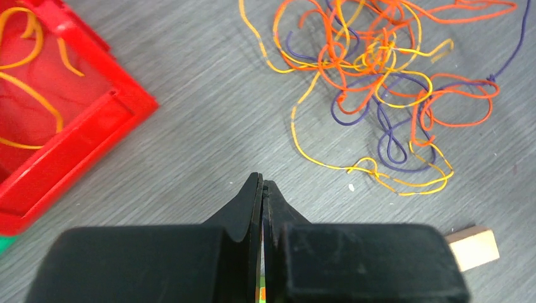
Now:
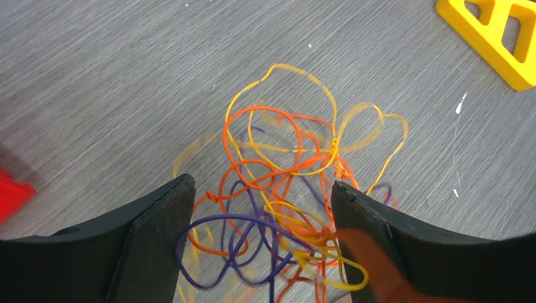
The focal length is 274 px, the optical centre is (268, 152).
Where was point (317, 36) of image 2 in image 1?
out of view
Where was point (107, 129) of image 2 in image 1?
[213, 60]
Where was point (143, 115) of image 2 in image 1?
[245, 50]
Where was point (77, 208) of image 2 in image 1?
[184, 130]
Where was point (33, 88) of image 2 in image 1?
[152, 16]
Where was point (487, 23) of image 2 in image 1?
out of view
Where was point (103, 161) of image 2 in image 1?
[209, 90]
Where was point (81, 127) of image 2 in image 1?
[191, 56]
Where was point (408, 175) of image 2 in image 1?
[499, 137]
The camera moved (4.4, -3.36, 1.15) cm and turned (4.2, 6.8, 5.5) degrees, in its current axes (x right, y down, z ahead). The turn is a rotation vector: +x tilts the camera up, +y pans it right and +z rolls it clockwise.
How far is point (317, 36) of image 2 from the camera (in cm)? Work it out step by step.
In image 1: out of view, so can't triangulate
Estimated depth ≈ 24.4 cm
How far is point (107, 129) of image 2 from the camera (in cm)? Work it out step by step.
In image 1: (213, 60)
Lens distortion: small
Without the rotation = (213, 60) rotated by (-4.2, -6.8, -5.5) degrees = (172, 86)
Disparity in x = 172 - 107 = 65 px
Pixels from centre = 172 - 268 = -96 px
Depth = (focal length * move right - pixels from centre * move ahead) / disparity = (274 * 4.4 - (-96) * 1.15) / 65 = (1205.6 - (-110.4)) / 65 = 1316 / 65 = 20.2 cm
